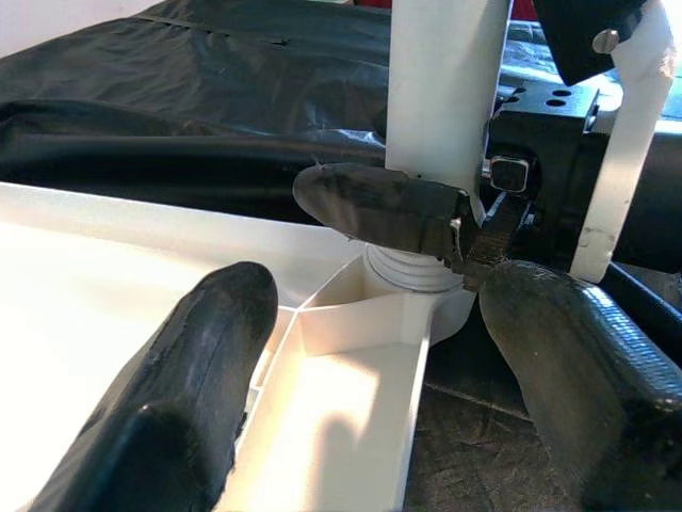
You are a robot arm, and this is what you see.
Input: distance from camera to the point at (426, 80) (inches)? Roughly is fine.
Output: About 5 inches.
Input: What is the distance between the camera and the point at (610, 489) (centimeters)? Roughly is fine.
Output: About 6 centimeters.
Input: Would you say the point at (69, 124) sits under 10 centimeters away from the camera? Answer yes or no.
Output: No.
